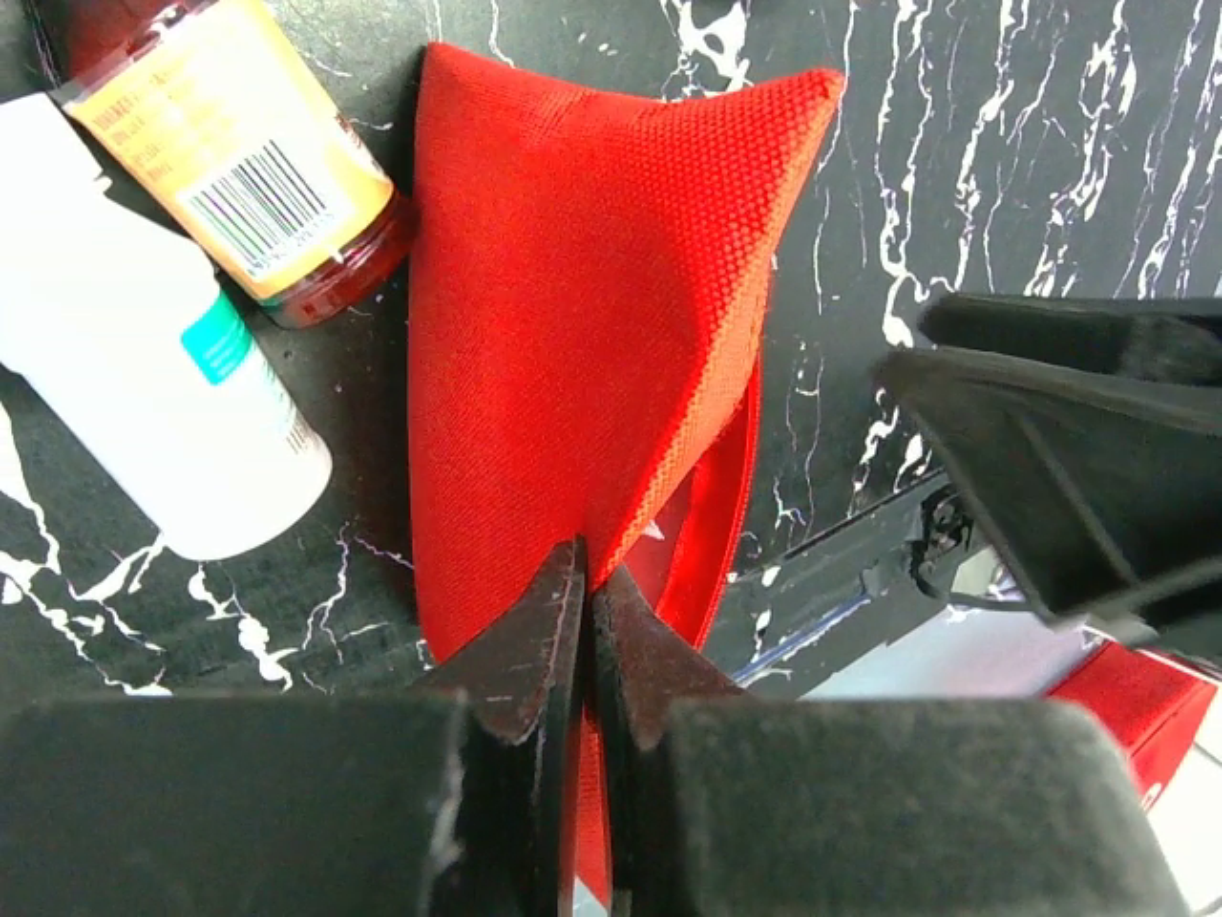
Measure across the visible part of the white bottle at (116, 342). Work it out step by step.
Actual size ≈ 4.4 cm
Edges: (49, 404), (207, 259)
Apparent size = √((207 − 49)² + (404 − 259)²) = 214 px
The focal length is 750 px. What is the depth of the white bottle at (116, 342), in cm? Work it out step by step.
Distance from the camera = focal length × actual size / apparent size = 750 × 4.4 / 214 = 15.4 cm
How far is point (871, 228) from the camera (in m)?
0.320
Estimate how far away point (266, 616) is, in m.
0.241
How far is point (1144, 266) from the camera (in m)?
0.481
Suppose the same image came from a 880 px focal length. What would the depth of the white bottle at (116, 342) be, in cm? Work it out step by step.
Distance from the camera = focal length × actual size / apparent size = 880 × 4.4 / 214 = 18.1 cm
